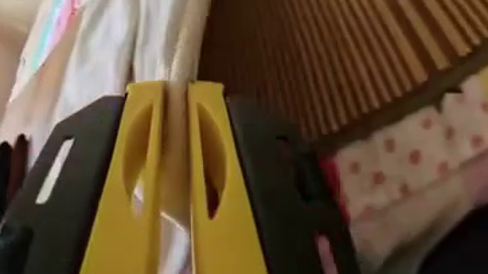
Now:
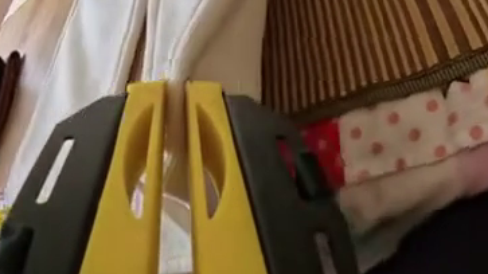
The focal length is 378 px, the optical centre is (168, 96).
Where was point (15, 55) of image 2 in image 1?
[21, 139]
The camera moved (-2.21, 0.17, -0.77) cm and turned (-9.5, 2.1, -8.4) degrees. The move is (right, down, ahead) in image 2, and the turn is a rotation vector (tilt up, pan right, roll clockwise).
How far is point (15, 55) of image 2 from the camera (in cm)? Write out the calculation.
Same point in image 1: (21, 139)
Lens distortion: too large to triangulate
Estimated depth ≈ 111.4 cm
